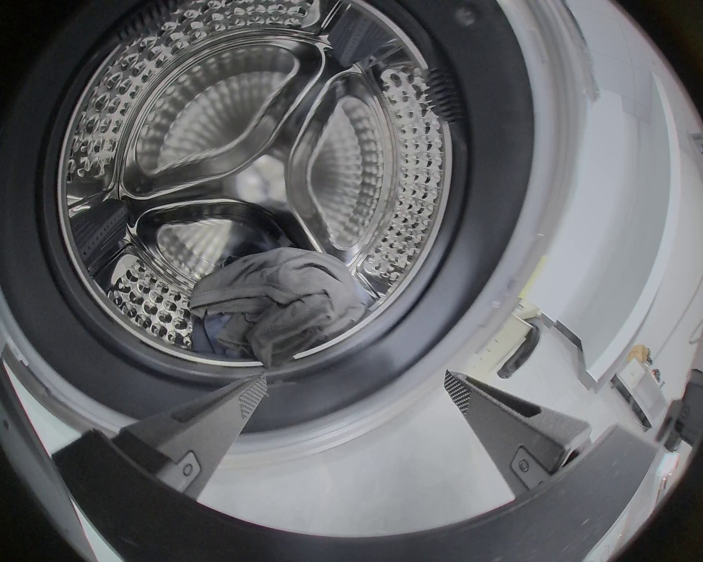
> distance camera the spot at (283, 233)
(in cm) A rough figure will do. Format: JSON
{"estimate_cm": 33}
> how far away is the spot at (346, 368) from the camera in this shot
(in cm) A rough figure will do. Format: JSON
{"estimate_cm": 17}
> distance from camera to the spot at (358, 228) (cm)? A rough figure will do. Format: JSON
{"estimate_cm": 40}
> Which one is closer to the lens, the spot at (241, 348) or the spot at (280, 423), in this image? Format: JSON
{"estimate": "spot at (280, 423)"}
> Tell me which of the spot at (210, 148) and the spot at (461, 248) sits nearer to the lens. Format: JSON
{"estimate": "spot at (461, 248)"}
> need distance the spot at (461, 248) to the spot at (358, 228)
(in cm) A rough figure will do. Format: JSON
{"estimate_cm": 29}
